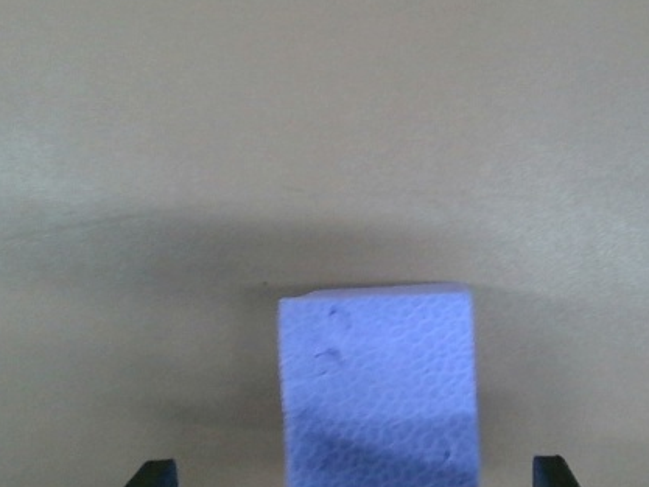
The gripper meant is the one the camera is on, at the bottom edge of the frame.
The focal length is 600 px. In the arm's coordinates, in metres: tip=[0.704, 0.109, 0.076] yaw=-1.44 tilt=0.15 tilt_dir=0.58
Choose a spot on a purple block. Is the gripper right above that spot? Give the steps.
Purple block: pixel (378, 380)
Where the gripper would land: (364, 446)
Gap right in the picture ≈ 0.004 m
Gap up in the picture ≈ 0.021 m
Picture right, in the arm's axes = (cos(yaw), sin(yaw)) = (cos(-1.44), sin(-1.44)) = (0.130, -0.991)
Picture up, in the arm's axes = (-sin(yaw), cos(yaw)) = (0.991, 0.130)
Move = gap right * picture right + gap up * picture up = 0.004 * (0.130, -0.991) + 0.021 * (0.991, 0.130) = (0.021, -0.001) m
Goal = tip + move = (0.704, 0.109) + (0.021, -0.001) = (0.725, 0.108) m
Length of the move = sqrt(0.021^2 + (-0.001)^2) = 0.021 m
Lined up (within 0.02 m)? 0.021 >= 0.02, so no
